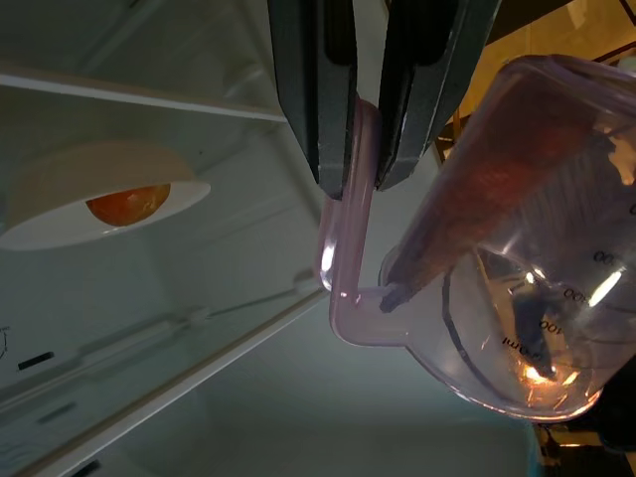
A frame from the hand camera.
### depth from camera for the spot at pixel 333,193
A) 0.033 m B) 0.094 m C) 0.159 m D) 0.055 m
B

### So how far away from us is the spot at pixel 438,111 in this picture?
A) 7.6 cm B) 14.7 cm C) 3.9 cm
A

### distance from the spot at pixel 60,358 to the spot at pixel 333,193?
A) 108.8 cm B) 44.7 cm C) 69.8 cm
B

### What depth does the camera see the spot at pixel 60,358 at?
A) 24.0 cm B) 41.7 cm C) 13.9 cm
B

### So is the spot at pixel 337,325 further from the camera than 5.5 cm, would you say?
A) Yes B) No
A

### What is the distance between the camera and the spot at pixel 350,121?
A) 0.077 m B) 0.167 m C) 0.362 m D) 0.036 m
A

